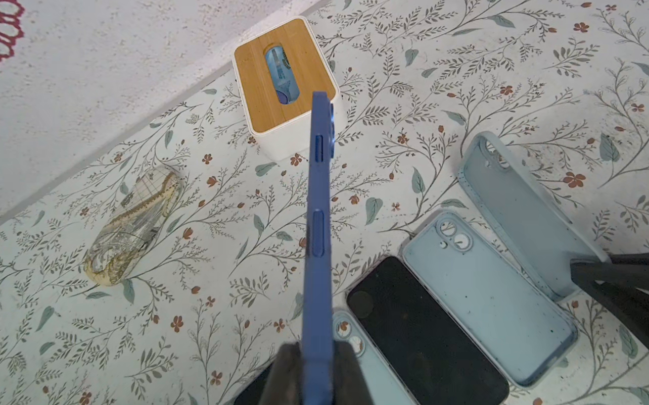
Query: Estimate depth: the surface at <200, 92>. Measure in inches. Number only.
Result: 22.1
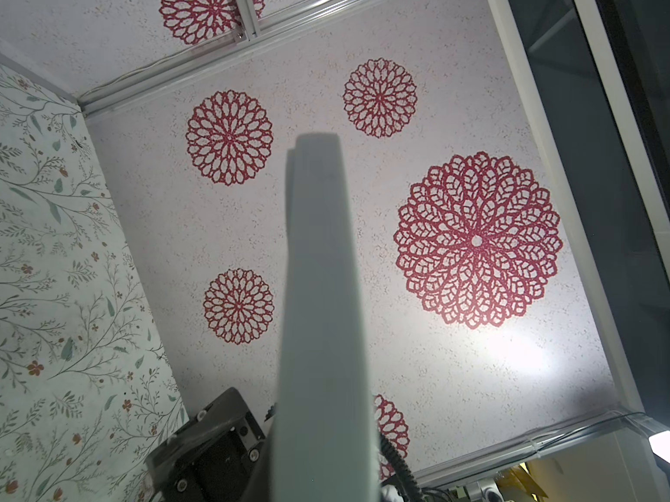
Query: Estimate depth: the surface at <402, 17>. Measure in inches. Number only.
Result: 26.9
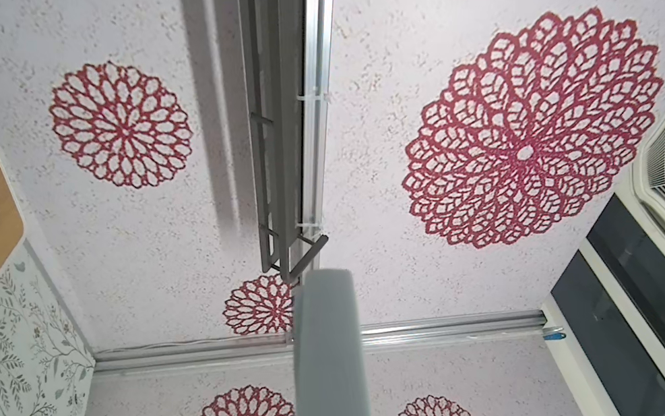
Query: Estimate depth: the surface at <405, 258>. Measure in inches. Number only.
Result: 33.1
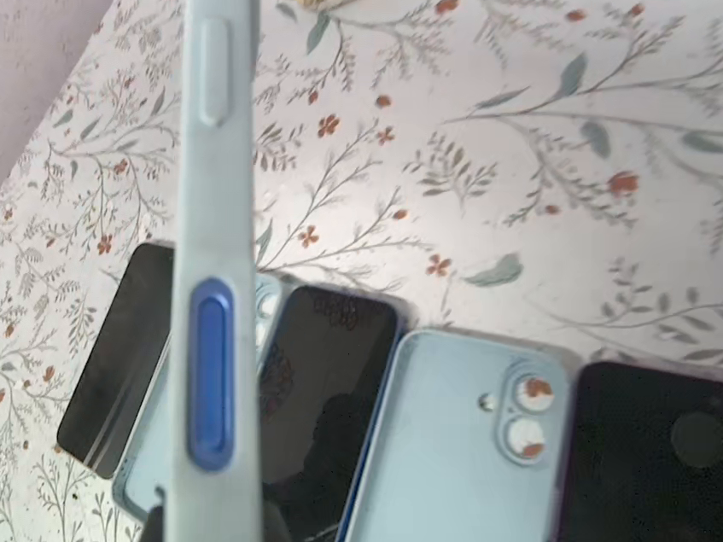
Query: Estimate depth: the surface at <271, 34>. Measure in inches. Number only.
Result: 17.9
